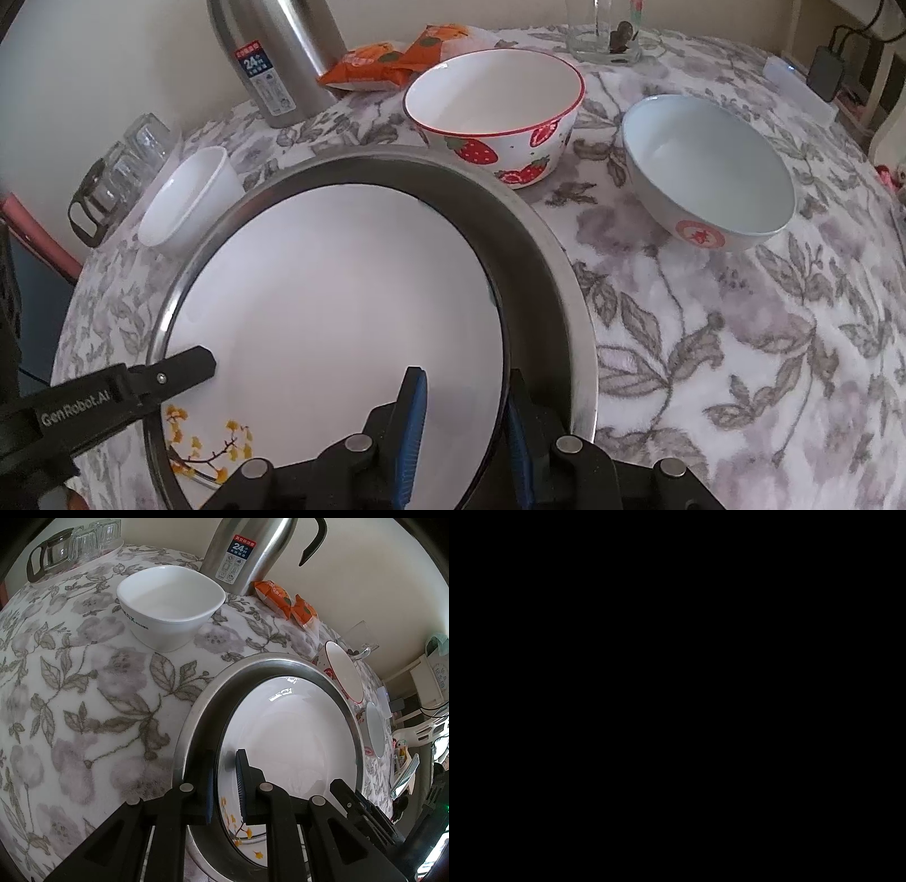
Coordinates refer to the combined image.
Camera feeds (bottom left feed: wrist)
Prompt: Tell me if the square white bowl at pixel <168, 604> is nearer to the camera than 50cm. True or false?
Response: true

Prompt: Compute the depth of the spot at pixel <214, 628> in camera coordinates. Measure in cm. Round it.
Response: Roughly 22cm.

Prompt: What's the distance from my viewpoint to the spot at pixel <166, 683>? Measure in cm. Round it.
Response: Its depth is about 17cm.

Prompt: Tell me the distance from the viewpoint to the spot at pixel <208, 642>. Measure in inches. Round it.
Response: Approximately 8in.

